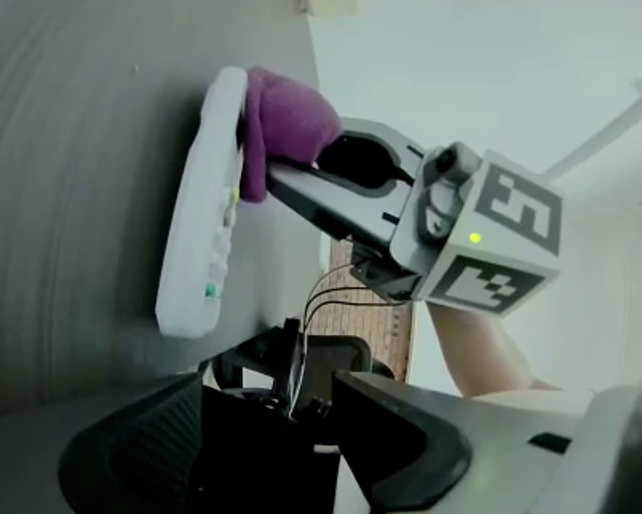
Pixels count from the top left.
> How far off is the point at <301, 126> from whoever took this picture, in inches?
5.0 inches
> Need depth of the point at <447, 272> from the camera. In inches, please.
5.3 inches
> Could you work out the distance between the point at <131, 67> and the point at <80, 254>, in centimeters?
7.5 centimeters
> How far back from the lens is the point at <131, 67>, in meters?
0.060 meters
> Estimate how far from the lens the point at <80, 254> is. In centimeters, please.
5.1 centimeters
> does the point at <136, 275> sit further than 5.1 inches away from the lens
no
